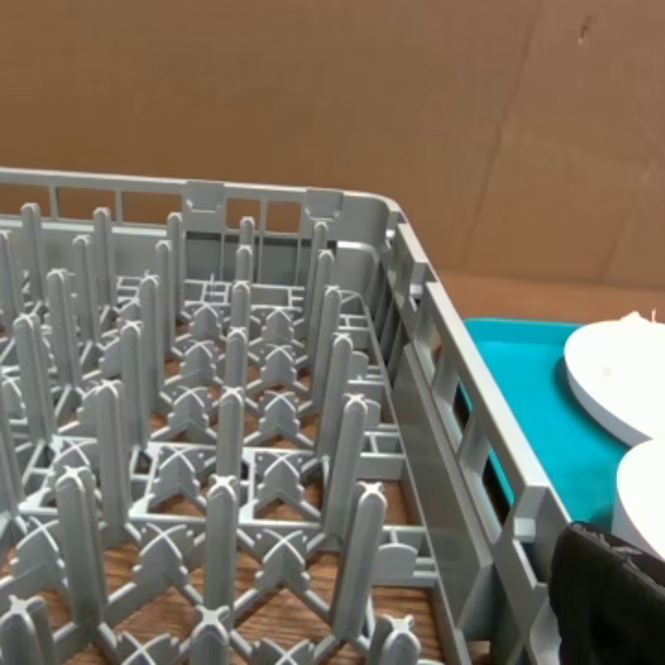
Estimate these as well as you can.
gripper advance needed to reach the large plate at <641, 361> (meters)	0.320
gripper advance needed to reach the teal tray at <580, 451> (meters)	0.230
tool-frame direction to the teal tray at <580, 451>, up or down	down
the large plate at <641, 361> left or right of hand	right
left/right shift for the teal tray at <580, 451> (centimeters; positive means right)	+19.4
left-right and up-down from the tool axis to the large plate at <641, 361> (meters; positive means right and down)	[+0.278, +0.141]
